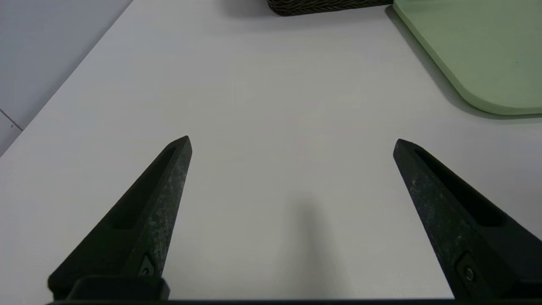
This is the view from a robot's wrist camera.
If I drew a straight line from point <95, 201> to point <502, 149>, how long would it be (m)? ~0.32 m
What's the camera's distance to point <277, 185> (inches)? Point <277, 185> sits about 8 in away.
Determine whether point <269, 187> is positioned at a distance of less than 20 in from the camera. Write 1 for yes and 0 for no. 1
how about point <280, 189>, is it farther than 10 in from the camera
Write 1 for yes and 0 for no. 0
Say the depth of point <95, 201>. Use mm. 205 mm or so.
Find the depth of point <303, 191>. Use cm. I'd say 20 cm.
